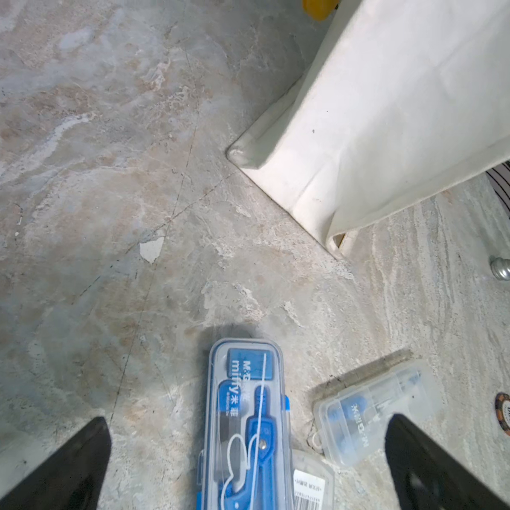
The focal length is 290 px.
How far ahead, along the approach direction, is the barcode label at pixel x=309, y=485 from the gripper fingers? 4.1 centimeters.
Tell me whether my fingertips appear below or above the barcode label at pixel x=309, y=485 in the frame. Above.
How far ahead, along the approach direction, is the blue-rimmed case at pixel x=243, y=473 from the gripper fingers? 3.2 centimeters.
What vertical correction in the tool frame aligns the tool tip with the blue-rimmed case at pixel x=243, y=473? Down: 8.6 centimeters.
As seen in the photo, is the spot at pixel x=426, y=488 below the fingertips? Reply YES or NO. YES.
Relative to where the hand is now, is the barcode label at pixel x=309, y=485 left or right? Right.
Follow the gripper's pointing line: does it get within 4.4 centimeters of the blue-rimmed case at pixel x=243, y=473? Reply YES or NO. NO.
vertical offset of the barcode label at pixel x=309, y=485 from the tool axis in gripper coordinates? Down: 11.5 centimeters.
